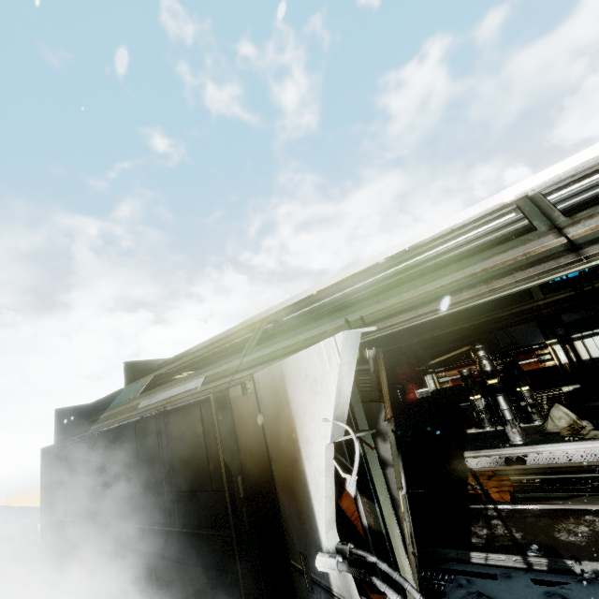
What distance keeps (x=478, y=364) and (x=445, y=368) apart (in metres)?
2.10

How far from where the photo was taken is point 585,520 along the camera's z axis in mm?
4547

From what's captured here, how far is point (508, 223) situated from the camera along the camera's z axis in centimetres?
335

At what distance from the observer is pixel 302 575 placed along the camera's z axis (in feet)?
7.77

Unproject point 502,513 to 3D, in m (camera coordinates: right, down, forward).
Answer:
(3.59, 3.79, 5.31)

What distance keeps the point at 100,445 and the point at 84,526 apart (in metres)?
1.61

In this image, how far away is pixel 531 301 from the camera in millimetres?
7445

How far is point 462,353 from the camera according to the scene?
9.09 m

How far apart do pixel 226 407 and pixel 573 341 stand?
29.9 ft

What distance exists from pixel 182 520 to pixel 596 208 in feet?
17.0

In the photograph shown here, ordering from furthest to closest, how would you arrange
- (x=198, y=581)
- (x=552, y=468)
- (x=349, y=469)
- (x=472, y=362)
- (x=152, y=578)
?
1. (x=472, y=362)
2. (x=552, y=468)
3. (x=152, y=578)
4. (x=198, y=581)
5. (x=349, y=469)

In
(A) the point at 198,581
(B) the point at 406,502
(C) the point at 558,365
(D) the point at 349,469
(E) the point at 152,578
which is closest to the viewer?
(D) the point at 349,469

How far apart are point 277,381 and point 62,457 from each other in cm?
691

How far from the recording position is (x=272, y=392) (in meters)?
2.64

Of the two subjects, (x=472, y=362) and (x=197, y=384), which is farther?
(x=472, y=362)

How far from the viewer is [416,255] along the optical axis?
4668mm

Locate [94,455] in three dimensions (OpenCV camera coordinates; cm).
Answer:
(-373, 285, 547)

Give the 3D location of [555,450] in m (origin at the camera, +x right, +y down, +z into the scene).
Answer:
(5.54, 3.27, 6.48)

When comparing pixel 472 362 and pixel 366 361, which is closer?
pixel 366 361

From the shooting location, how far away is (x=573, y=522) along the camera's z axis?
4.58 m

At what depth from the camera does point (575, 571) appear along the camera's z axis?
3633 millimetres

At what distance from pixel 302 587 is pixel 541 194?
389 cm

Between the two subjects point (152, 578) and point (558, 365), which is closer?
point (152, 578)
